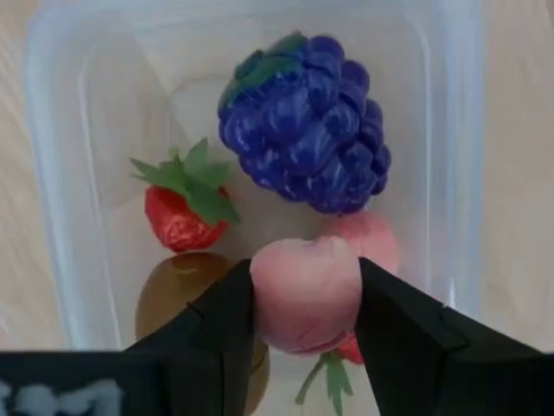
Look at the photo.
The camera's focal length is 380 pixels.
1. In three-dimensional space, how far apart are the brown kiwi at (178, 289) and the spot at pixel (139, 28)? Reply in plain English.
Measured point to point, the brown kiwi at (178, 289) and the spot at pixel (139, 28) are 4.2 inches apart.
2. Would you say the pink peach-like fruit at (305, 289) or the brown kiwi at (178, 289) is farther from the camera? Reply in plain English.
Looking at the pink peach-like fruit at (305, 289) and the brown kiwi at (178, 289), the one further back is the brown kiwi.
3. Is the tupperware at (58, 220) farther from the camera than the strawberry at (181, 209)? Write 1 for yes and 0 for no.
1
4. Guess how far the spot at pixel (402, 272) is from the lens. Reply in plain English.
The spot at pixel (402, 272) appears at a camera distance of 6.4 inches.
